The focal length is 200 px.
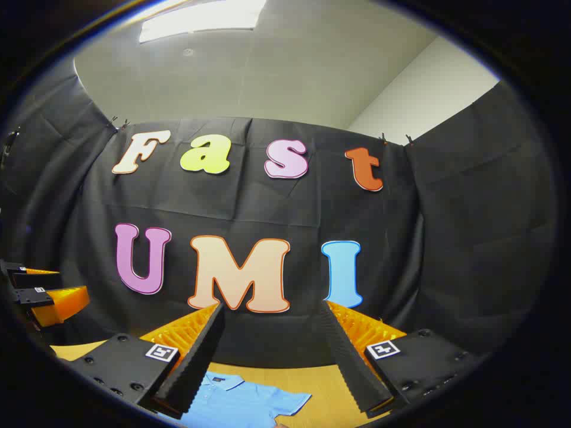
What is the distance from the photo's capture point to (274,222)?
2.393ft

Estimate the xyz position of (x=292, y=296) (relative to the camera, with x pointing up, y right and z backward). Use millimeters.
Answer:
(-333, 28, -615)

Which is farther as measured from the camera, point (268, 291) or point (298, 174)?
point (298, 174)

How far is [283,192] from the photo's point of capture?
0.800 meters

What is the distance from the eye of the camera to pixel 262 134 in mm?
912

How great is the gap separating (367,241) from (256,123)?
2.936 feet

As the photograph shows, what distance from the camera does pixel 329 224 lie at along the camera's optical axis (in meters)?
0.765

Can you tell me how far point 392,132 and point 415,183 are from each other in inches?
44.07

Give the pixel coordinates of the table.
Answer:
(321, 381)

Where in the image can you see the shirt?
(244, 402)

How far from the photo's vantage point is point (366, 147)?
3.392 feet

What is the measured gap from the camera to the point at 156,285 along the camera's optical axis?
20.81 inches

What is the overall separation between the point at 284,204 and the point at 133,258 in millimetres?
658

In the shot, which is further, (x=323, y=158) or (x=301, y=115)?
(x=301, y=115)

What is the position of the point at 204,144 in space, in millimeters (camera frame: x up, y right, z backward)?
(386, -385, -807)

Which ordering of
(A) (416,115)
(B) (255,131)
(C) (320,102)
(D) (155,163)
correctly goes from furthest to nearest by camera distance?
(C) (320,102) > (A) (416,115) > (B) (255,131) > (D) (155,163)

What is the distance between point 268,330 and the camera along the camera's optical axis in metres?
0.550

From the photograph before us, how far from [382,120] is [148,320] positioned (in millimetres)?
2817

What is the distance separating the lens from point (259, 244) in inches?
26.53
